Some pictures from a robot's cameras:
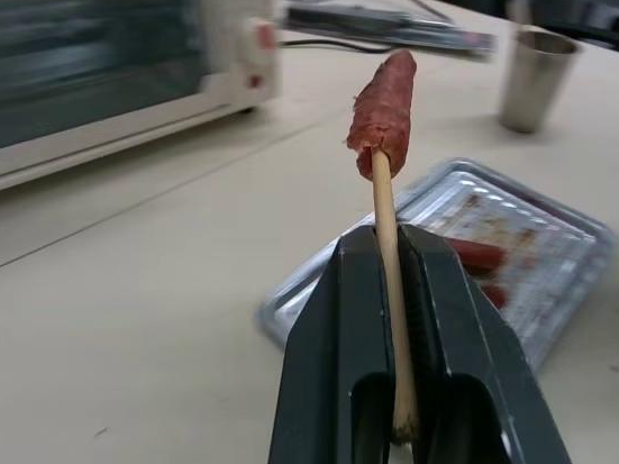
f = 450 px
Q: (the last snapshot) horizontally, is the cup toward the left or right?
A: right
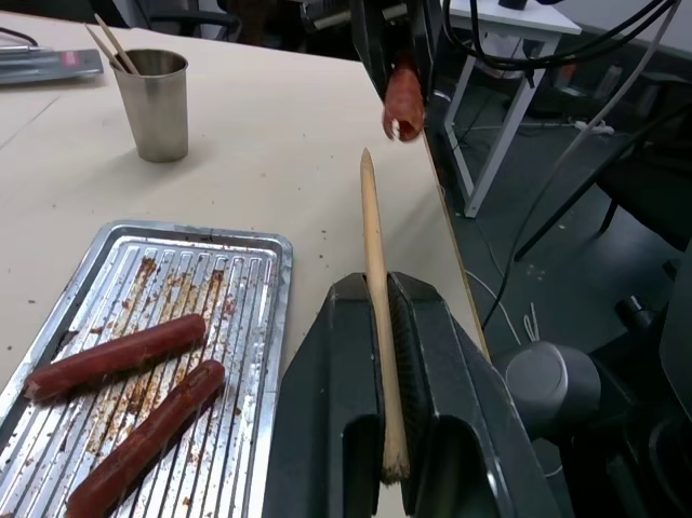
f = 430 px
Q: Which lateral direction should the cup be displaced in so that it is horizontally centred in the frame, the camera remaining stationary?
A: right
